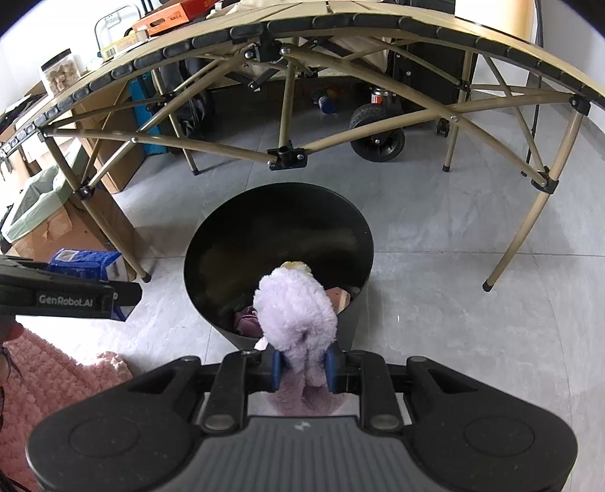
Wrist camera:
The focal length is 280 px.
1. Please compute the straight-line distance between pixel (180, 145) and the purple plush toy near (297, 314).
around 31.2 cm
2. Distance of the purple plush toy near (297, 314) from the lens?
around 11.6 cm
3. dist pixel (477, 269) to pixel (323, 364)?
around 60.7 cm
